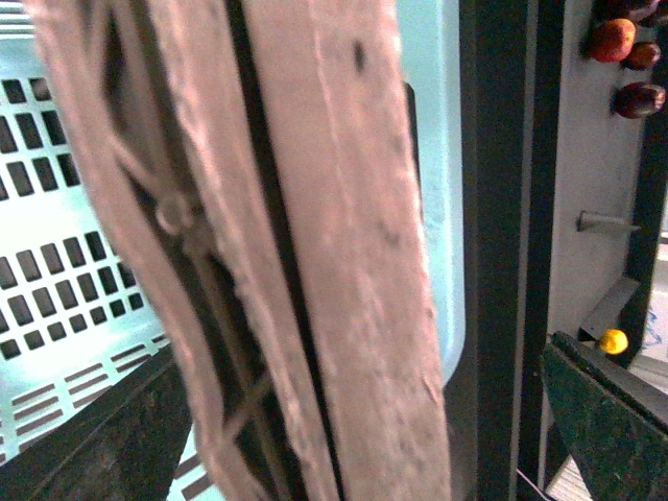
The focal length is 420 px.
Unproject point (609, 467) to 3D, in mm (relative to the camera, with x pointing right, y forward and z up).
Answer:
(53, 79, -41)

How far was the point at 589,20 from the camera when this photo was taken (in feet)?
2.56

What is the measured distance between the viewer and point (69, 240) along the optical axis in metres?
0.28

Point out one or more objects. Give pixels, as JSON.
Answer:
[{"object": "handle", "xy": [314, 262]}]

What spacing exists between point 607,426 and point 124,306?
0.31 meters

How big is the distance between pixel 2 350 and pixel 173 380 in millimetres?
258

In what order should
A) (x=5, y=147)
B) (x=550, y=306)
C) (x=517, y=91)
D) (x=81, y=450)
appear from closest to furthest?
(x=81, y=450) → (x=5, y=147) → (x=517, y=91) → (x=550, y=306)

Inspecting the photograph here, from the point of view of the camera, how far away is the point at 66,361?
0.942 ft

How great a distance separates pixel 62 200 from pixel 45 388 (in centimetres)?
12.8

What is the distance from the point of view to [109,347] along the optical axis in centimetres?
30.4

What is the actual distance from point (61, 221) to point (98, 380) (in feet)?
0.38

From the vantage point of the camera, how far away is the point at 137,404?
7.3 centimetres

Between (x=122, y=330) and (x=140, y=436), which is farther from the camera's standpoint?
(x=122, y=330)

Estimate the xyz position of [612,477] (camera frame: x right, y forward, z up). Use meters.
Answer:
(0.053, 0.079, -0.042)

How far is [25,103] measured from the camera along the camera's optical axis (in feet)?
0.84

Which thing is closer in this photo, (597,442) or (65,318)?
(597,442)

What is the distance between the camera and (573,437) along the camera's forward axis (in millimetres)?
89

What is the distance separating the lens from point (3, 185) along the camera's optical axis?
0.25 metres
